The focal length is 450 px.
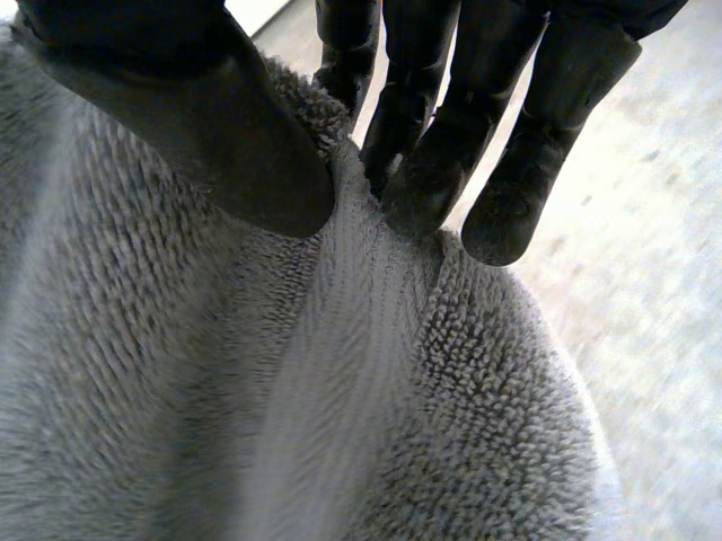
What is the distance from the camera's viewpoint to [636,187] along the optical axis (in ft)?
2.145

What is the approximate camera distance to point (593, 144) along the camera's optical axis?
703mm

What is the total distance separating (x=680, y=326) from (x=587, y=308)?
0.109m

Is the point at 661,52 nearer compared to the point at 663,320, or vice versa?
the point at 663,320

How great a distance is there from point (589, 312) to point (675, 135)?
342mm

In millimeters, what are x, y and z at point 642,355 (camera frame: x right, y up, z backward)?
(350, -109, -541)

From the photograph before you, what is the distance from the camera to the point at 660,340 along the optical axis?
0.545 metres

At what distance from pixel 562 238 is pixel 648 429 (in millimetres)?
266

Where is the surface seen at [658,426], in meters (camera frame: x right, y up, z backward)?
(0.347, -0.184, -0.506)

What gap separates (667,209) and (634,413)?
30.3 centimetres

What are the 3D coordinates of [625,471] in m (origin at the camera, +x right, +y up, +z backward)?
(0.300, -0.229, -0.491)

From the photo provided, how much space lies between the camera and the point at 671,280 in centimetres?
57.8

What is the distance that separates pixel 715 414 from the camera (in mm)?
502

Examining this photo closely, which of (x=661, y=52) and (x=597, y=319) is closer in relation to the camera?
(x=597, y=319)

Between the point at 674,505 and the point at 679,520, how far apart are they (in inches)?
0.54

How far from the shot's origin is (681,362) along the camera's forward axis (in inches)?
20.88

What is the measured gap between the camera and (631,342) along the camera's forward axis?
0.550 metres

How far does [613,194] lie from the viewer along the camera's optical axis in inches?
25.82

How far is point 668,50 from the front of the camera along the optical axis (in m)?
0.768

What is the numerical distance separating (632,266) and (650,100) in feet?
1.050

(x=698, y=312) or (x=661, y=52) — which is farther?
(x=661, y=52)
